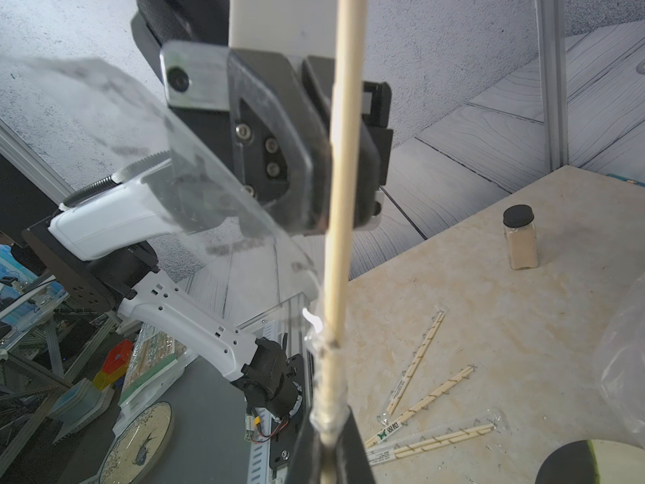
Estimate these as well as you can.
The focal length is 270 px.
Question: Give me the longest visible dimension of the spice bottle.
Answer: approximately 0.108 m

Question: How far is the spice bottle from me, looking through this camera?
Answer: approximately 0.446 m

